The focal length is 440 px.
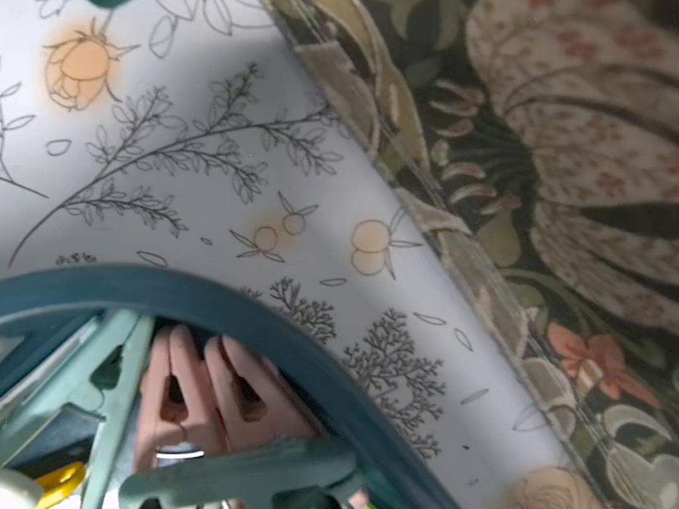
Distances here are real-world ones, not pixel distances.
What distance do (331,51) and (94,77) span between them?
0.065 m

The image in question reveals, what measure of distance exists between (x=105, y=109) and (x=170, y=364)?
0.223ft

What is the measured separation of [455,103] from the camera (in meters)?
0.120

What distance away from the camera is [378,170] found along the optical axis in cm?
13.2

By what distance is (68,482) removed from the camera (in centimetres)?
10.4

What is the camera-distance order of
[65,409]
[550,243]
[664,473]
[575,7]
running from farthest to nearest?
1. [664,473]
2. [550,243]
3. [65,409]
4. [575,7]

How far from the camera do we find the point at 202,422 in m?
0.102

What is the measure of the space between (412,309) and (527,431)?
0.170 ft

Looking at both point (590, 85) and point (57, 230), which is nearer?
point (590, 85)

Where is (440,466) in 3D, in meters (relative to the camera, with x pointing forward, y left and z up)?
(0.146, -0.029, -0.061)

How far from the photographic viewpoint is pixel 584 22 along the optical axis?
0.076 metres

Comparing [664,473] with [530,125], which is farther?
[664,473]

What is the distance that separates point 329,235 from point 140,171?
0.186ft

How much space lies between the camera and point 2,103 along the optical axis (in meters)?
0.104

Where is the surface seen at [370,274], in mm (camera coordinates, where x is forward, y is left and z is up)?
(135, -8, -6)

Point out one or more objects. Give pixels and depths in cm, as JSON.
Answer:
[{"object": "mint clothespin", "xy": [238, 473], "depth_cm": 9.6}]

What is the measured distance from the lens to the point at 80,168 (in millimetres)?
111

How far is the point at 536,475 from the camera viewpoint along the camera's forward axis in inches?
6.05
